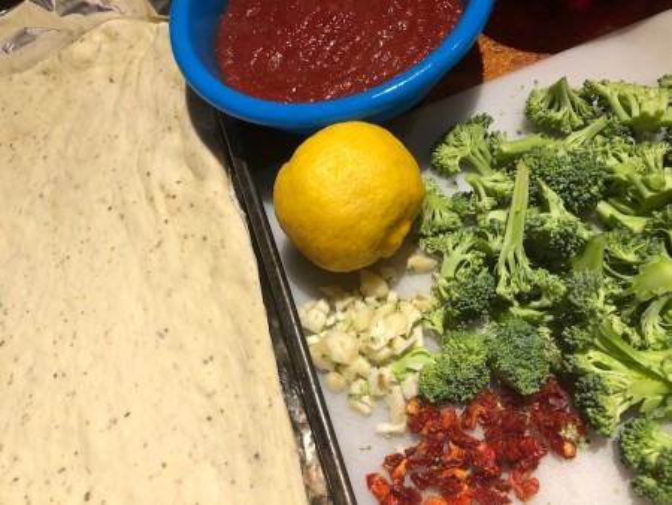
What's the span of the broccoli floret at x=518, y=263 along its longest direction? roughly 7.1 cm
wondering how long the broccoli stem at x=514, y=230 is roughly 6.4 cm
Grasp planning: width of the yellow lemon? roughly 6.9 cm
Guess how far the broccoli stem at x=514, y=230 is from the lens. roughly 51.7 cm
